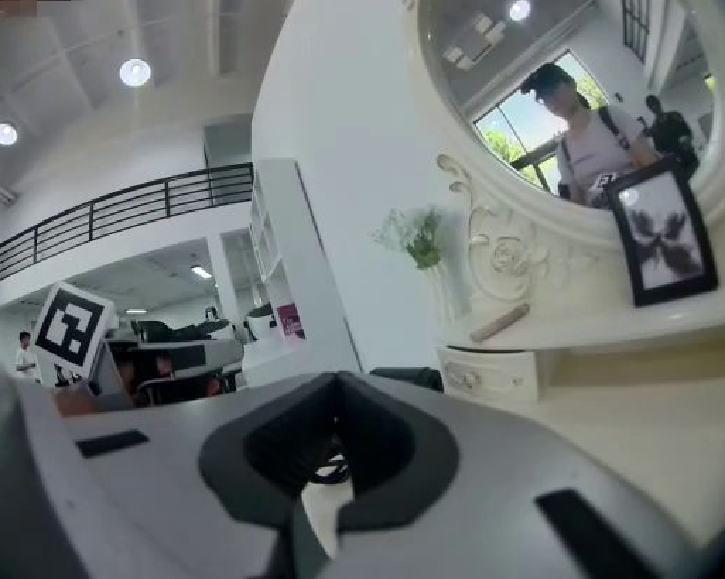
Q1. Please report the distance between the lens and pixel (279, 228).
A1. 1.130 meters

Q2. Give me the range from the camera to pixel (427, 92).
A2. 0.320 meters

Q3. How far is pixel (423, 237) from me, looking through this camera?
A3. 0.432 meters

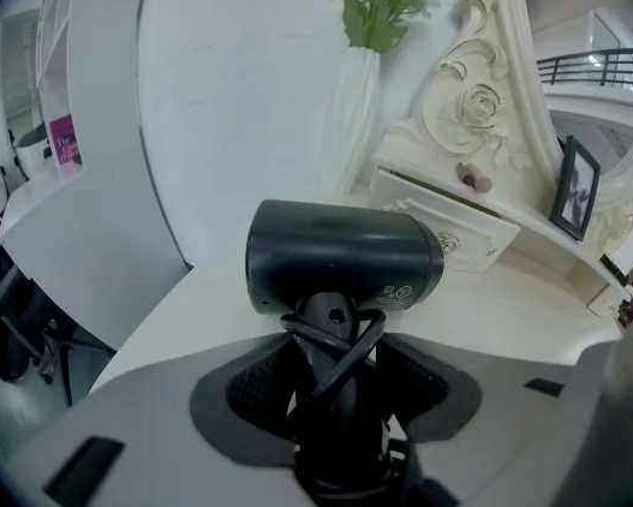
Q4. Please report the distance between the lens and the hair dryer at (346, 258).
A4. 0.099 meters

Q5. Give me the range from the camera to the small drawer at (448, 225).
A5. 0.149 meters

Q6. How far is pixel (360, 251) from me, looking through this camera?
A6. 0.099 meters

